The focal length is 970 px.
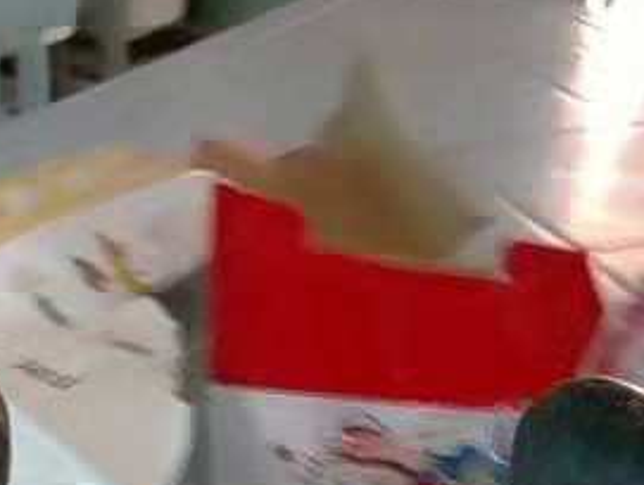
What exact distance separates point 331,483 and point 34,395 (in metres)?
0.07

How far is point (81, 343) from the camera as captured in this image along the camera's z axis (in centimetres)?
21.3

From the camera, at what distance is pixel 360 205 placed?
32.8 centimetres

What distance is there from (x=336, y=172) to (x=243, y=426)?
15.8 centimetres

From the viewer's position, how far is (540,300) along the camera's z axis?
26.3cm

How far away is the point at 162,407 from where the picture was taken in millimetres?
192

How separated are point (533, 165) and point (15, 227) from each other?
0.26 m

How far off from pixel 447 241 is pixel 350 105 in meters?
0.08

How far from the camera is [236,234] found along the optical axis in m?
0.24

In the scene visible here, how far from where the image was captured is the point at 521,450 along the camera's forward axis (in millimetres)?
108

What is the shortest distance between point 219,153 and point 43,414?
7.15 inches

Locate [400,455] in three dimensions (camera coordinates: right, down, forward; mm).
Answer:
(17, 46, 211)

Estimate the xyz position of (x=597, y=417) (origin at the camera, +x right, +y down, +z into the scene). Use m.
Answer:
(0.026, 0.017, 0.095)

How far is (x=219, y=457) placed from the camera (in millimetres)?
203

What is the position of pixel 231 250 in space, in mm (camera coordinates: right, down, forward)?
(-22, 2, 235)

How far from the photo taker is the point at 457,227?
0.980ft

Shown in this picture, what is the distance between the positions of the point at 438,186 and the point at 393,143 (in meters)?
0.03

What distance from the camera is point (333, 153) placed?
0.36 meters
